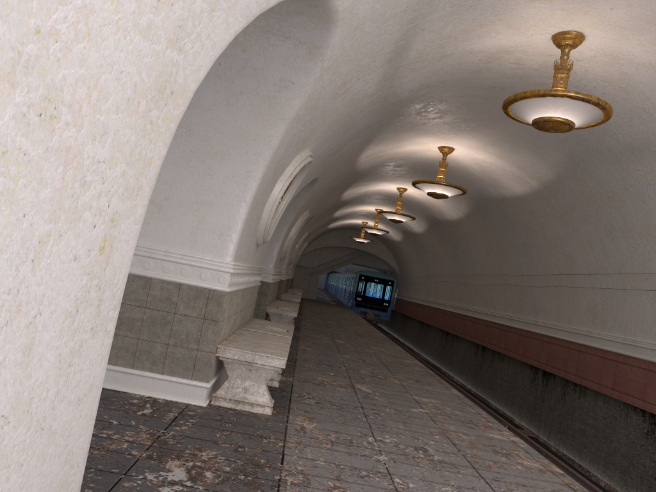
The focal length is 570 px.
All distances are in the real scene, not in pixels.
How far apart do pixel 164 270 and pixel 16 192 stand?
369cm

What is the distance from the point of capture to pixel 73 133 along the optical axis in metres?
1.39

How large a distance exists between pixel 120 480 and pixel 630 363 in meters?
7.78

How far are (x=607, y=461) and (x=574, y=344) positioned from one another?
7.07ft

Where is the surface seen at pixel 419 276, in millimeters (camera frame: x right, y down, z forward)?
(3936, 1312, 24495)

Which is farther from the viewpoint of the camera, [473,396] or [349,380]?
[473,396]

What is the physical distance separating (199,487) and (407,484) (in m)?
1.43

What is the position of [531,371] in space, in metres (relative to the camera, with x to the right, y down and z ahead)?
(4.29, 2.66, 11.99)

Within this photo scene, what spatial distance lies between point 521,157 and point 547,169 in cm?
48

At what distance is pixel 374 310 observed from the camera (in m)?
30.0

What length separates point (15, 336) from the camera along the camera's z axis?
1.35 meters

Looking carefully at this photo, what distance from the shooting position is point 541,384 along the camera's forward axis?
11.4 meters

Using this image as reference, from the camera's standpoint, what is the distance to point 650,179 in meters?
7.21

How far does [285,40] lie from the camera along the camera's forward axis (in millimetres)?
3927

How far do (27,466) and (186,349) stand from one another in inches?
128

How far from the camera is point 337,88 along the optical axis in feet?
16.7

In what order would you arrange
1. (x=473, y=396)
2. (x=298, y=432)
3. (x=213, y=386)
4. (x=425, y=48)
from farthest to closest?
(x=473, y=396) → (x=425, y=48) → (x=213, y=386) → (x=298, y=432)

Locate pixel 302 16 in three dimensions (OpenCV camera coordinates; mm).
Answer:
(-166, -1466, 3636)

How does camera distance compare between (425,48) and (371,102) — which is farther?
(371,102)

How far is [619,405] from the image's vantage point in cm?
862

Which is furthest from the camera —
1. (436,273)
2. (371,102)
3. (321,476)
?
(436,273)

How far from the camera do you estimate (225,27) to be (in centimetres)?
219

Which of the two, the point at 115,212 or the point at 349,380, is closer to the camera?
the point at 115,212
